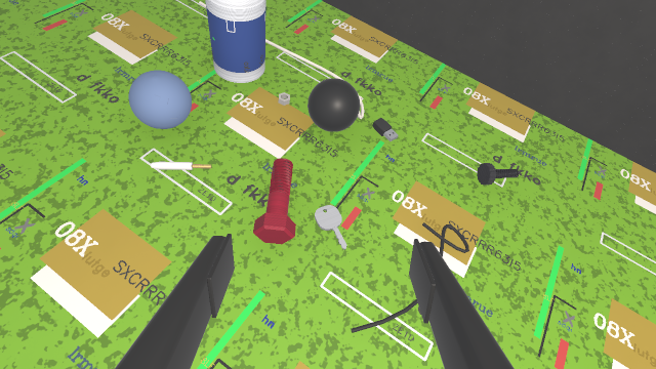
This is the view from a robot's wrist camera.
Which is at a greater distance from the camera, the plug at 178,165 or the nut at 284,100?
nut
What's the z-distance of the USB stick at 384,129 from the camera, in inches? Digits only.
16.2
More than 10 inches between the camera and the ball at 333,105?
Yes.
